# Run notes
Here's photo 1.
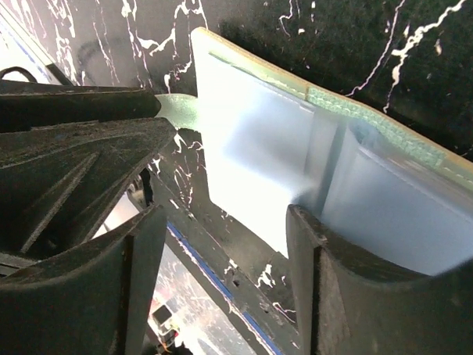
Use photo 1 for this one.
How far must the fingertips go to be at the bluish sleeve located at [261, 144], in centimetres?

3.5

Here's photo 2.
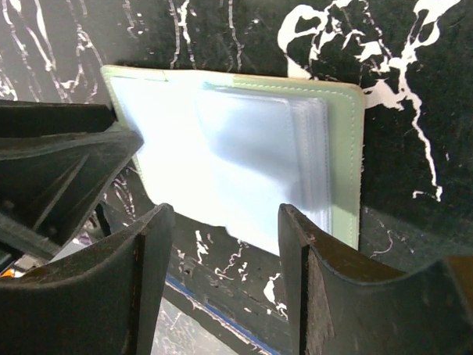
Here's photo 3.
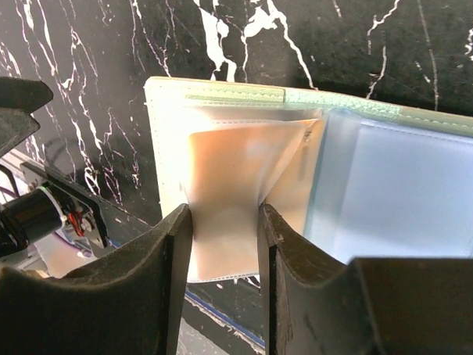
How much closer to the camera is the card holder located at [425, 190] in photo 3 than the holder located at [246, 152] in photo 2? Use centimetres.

3.3

